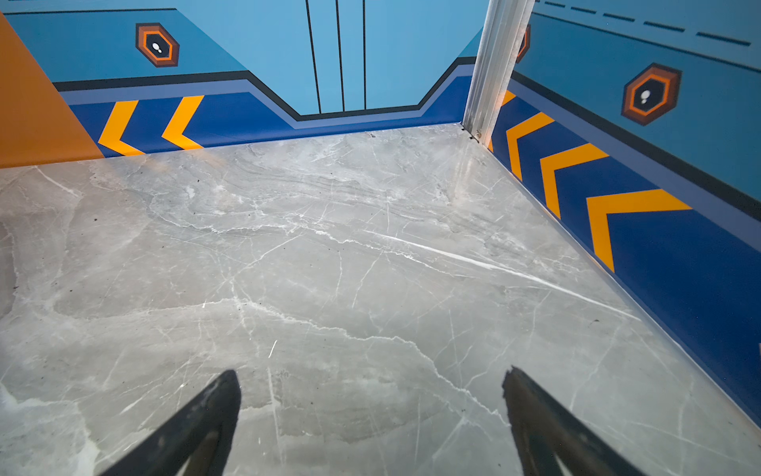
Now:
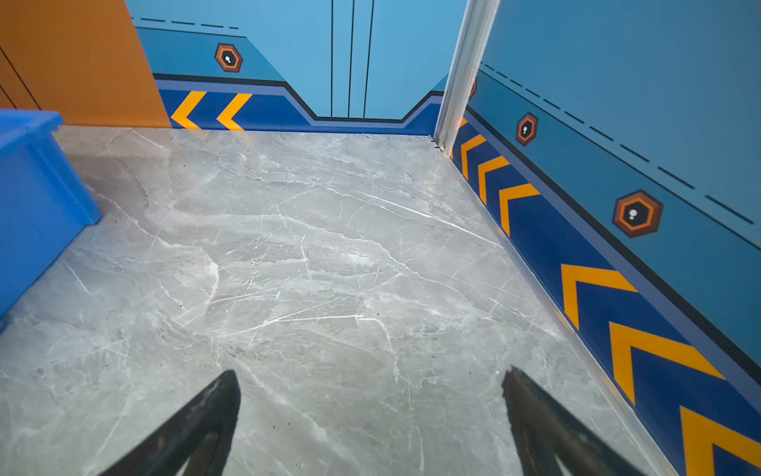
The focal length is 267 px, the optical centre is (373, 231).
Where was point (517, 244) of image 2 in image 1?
[633, 287]
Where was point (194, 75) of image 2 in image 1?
[114, 78]
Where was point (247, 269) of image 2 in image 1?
hidden
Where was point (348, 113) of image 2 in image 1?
[344, 105]
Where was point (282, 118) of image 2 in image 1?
[252, 123]
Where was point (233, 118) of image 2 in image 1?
[185, 132]
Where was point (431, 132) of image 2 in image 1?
[459, 117]
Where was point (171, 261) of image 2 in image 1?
[6, 450]
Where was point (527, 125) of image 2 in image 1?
[651, 87]
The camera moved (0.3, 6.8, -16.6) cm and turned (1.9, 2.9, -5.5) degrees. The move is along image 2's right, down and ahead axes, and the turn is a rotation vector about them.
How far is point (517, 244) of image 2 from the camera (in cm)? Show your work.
Same point in image 1: (633, 287)
Lens distortion: small
With the camera's turn undone = (633, 287) rotated by (-1.9, -2.9, 5.5) degrees = (603, 317)
Parallax in x = 603 - 517 = 86 px
Pixels from centre = 603 - 373 = 230 px
Depth = (focal length × move right - pixels from centre × move ahead) / parallax = (267 × 0.3 - 230 × (-16.6)) / 86 = (80.1 - (-3818)) / 86 = 3898.1 / 86 = 45.3 cm
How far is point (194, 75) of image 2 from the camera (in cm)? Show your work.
Same point in image 1: (114, 78)
Lens distortion: small, but non-square pixels can throw off triangulation
Estimated depth ≈ 49.4 cm
